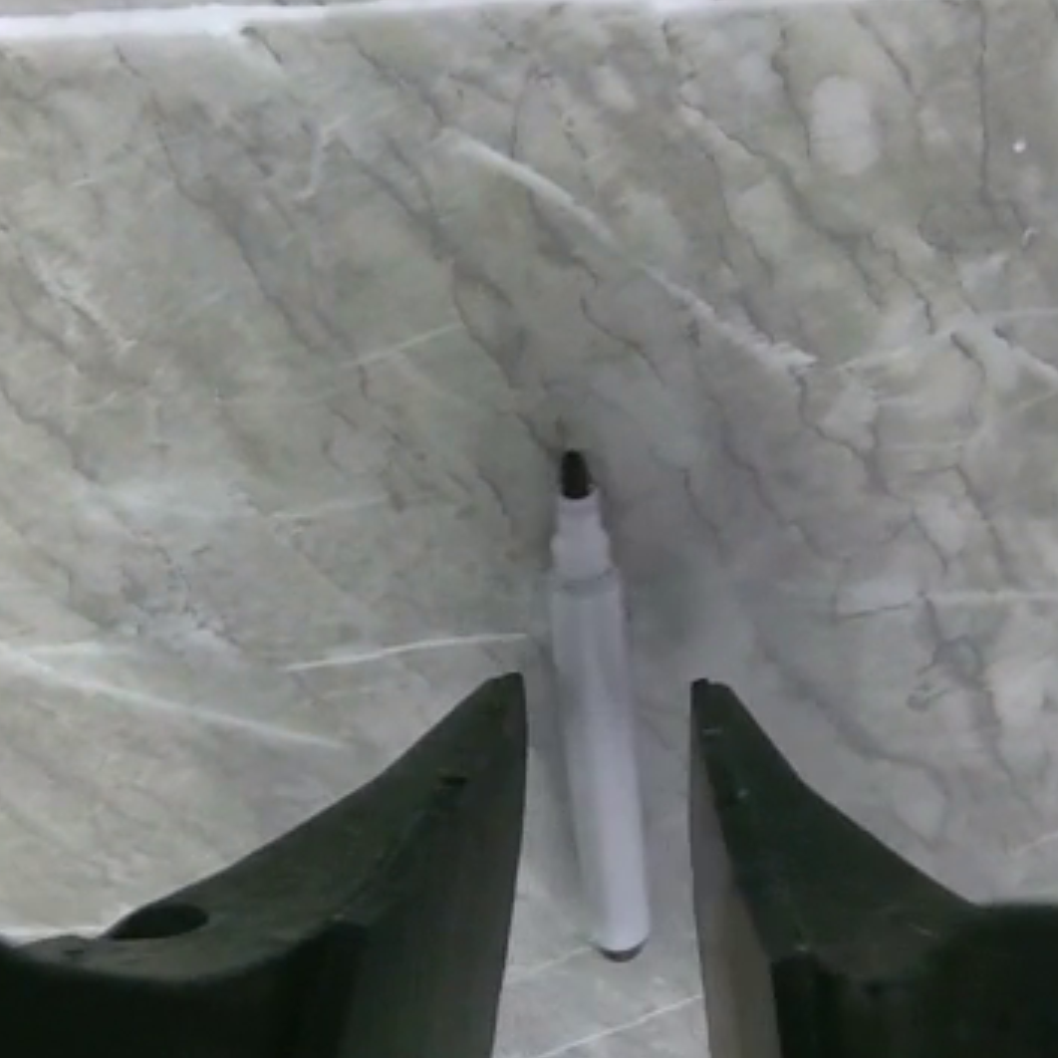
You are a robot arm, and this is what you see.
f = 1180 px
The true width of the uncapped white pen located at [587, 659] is 1.0 centimeters.
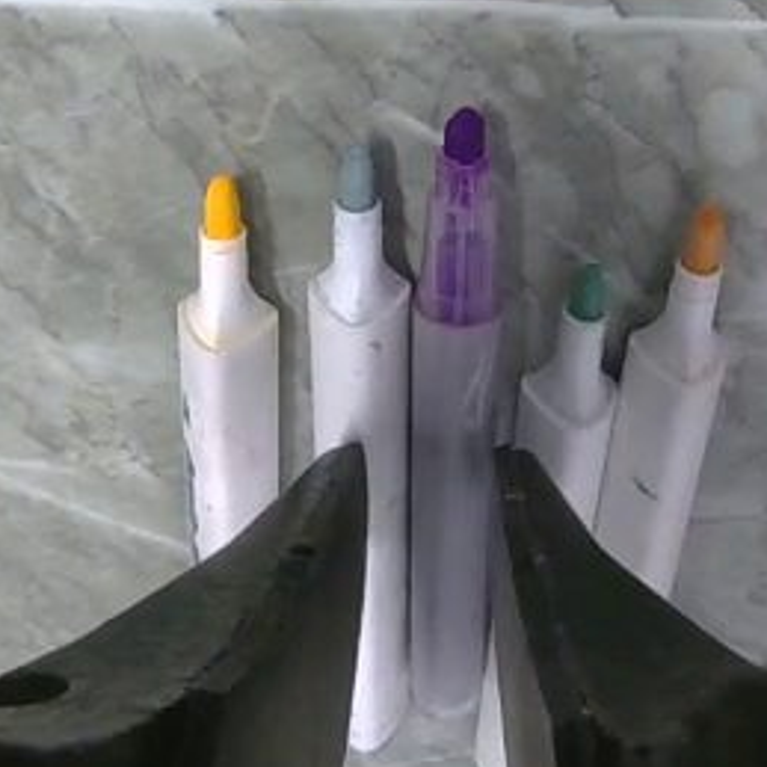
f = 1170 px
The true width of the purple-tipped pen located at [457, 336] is 1.0 centimeters.
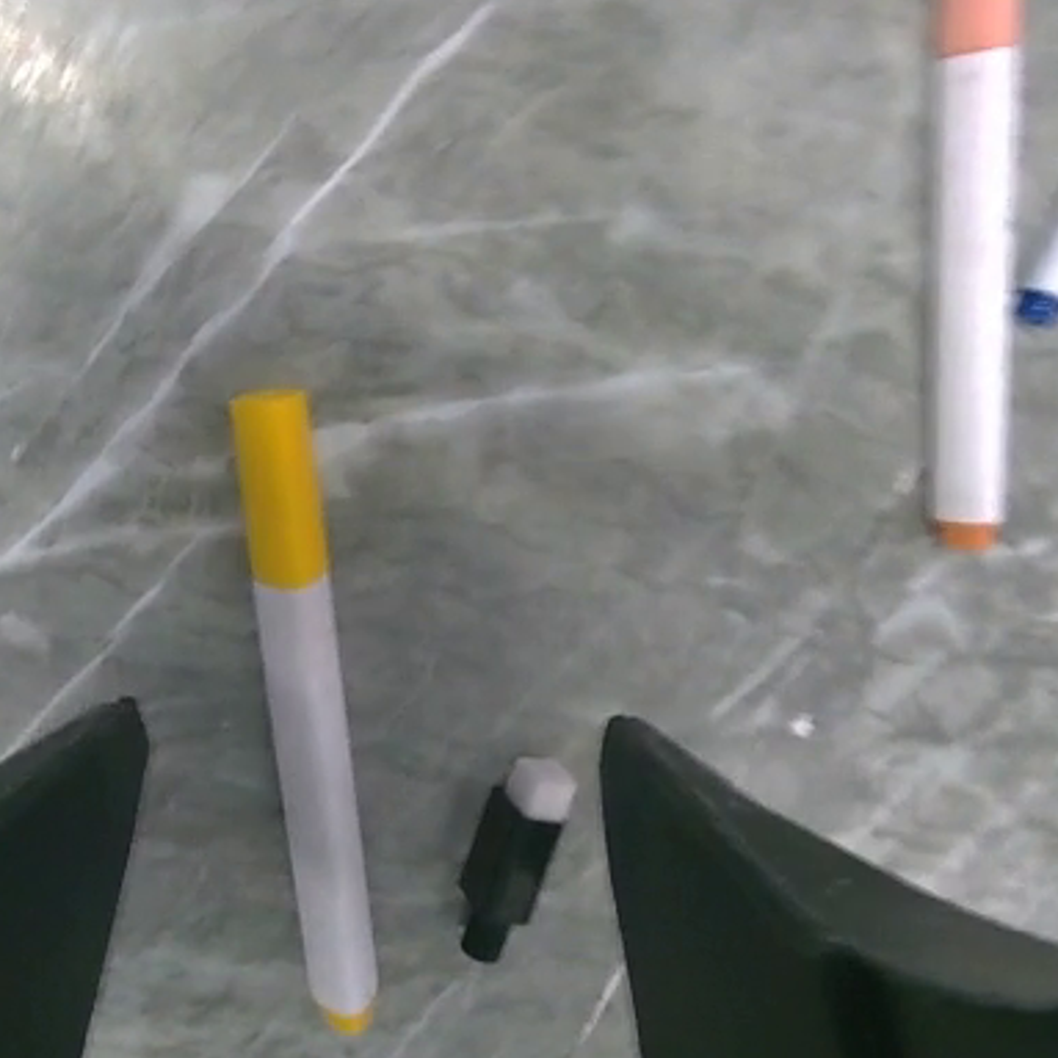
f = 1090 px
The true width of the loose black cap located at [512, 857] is 1.5 centimeters.
